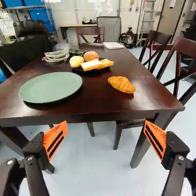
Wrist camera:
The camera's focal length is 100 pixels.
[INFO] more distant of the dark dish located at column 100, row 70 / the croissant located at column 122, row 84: The dark dish
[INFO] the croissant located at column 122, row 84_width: 65 mm
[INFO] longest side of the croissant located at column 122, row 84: 132 mm
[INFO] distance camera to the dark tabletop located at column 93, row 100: 375 mm
